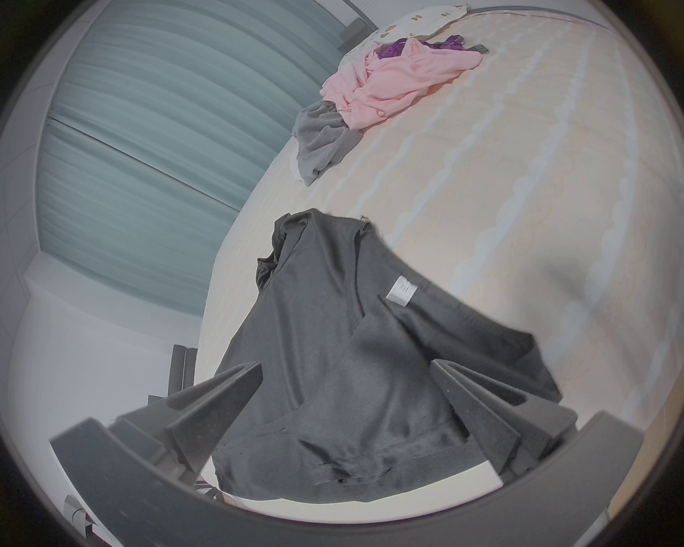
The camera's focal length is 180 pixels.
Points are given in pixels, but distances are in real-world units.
Q1. What distance separates the point at (333, 237) from the point at (455, 237)? Spell it out.
A1. five inches

Q2. I'd like the distance from the camera to the point at (466, 218). Spell it out.
A2. five inches

Q3. camera to the point at (455, 237) distance pls
Spell it out.
A3. five inches

Q4. Report the depth value at the point at (374, 255). Spell it out.
A4. seven inches

Q5. Is the distance from the camera to the point at (507, 233) smaller than the distance from the camera to the point at (300, 433)? Answer yes or no.
A5. yes

Q6. Say how far the point at (507, 233) is from the point at (374, 255). Spell it out.
A6. five inches

